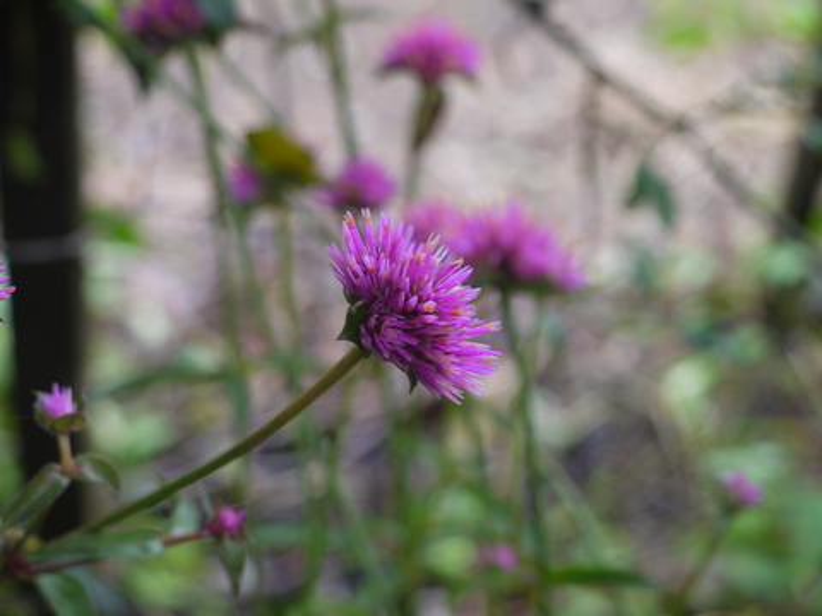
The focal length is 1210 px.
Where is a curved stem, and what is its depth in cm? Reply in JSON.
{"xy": [238, 447], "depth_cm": 14.3}
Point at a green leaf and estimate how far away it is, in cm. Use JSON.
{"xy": [103, 546], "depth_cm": 15.7}
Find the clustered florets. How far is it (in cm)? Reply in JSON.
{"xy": [413, 307], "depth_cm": 14.8}
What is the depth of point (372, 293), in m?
0.15
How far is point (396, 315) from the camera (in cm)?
14.7
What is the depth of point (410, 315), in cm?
14.9
